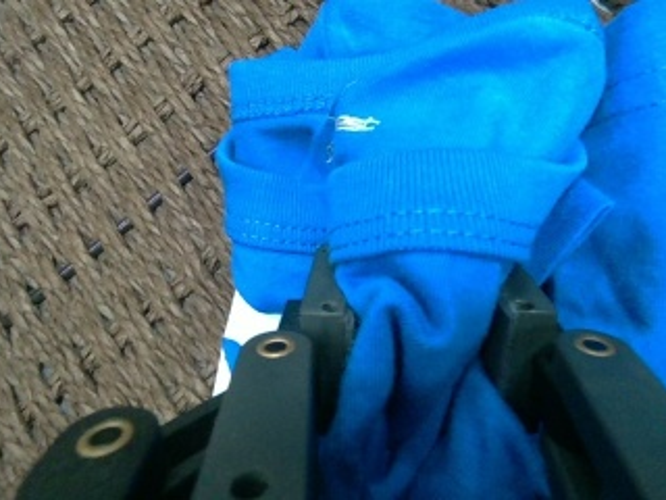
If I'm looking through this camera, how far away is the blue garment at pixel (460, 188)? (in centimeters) 8 cm
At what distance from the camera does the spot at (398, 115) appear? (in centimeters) 9 cm
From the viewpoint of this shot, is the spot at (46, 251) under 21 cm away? yes
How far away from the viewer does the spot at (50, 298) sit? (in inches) 6 in
